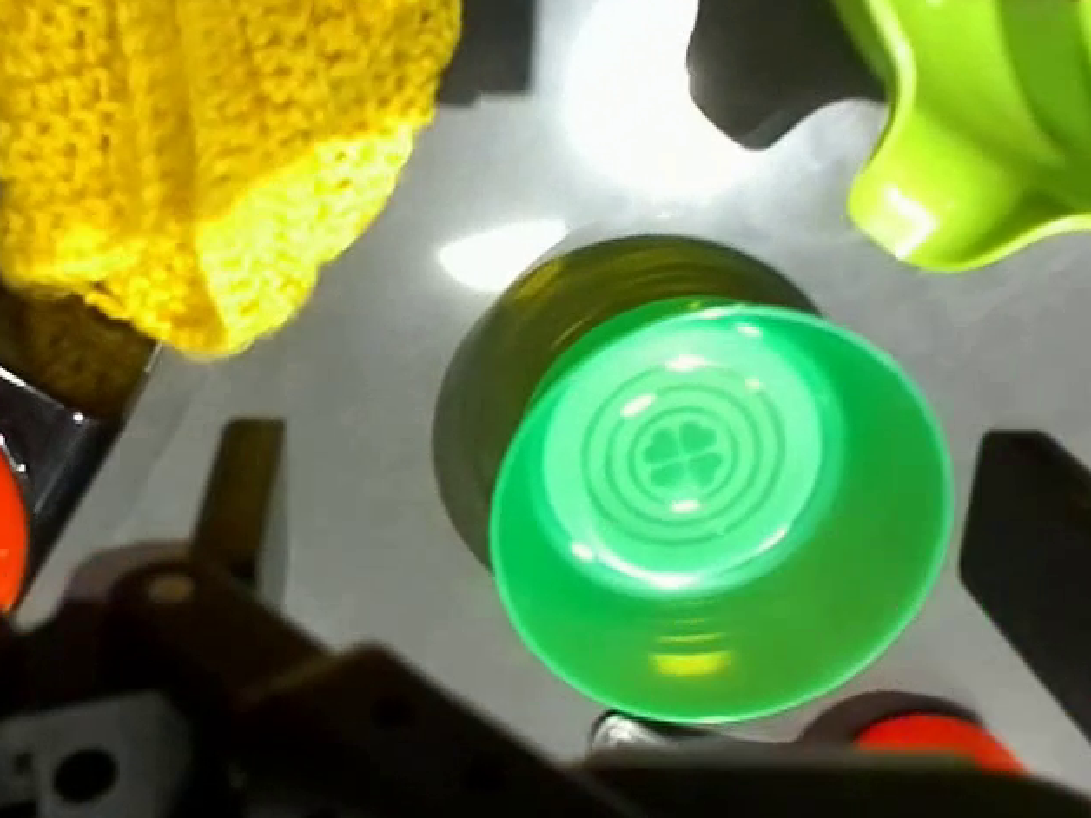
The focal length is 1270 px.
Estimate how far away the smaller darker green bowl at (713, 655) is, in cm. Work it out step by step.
Real size ≈ 11.5 cm
Edges: (708, 308), (732, 721)
Size in the image = √((732 - 708)² + (721 - 308)²) = 414 px
Distance from the camera = focal length × real size / size in the image = 1270 × 11.5 / 414 = 35.3 cm
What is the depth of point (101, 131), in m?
0.275
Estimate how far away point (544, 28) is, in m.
0.333
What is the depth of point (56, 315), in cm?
32.4
